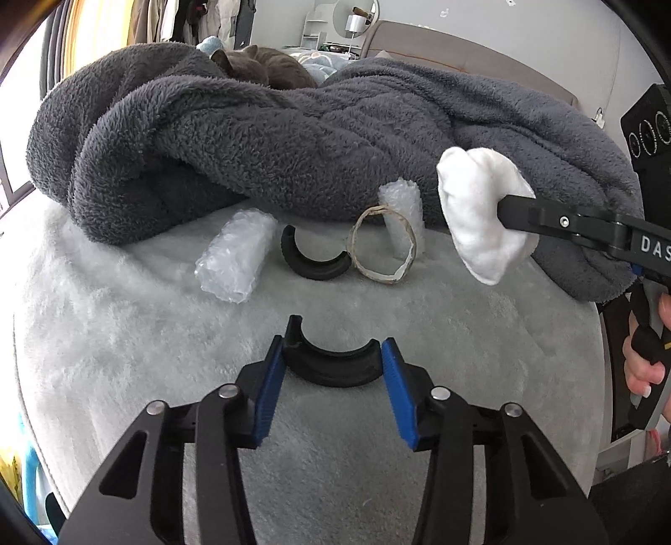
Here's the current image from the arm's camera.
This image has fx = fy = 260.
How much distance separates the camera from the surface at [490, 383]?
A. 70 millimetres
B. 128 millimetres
B
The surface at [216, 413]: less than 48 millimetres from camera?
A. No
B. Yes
A
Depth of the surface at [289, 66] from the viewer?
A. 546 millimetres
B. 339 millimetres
B
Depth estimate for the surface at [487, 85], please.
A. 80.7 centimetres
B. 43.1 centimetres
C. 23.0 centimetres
C
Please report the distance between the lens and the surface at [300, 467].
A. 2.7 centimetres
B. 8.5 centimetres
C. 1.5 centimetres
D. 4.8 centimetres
B
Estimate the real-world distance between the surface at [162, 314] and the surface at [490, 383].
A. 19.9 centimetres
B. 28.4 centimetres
A
